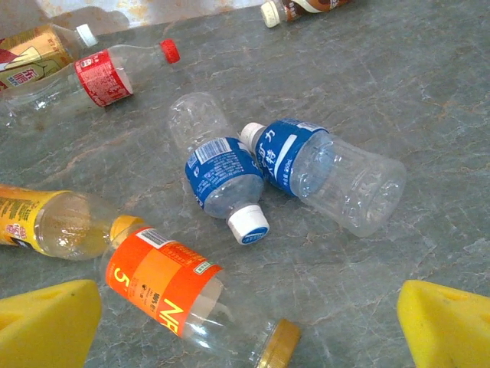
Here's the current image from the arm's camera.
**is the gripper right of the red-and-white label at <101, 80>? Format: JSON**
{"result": true}

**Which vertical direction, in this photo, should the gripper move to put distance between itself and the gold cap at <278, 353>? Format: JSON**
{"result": "up"}

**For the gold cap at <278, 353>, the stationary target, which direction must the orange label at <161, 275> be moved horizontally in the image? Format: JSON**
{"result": "right"}

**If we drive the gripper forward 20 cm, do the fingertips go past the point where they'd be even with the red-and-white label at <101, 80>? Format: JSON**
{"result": false}

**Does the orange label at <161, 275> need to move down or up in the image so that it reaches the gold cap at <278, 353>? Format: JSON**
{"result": "down"}

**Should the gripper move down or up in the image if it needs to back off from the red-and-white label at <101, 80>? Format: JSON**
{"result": "down"}

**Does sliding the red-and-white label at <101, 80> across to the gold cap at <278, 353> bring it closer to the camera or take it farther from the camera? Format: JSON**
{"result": "closer"}

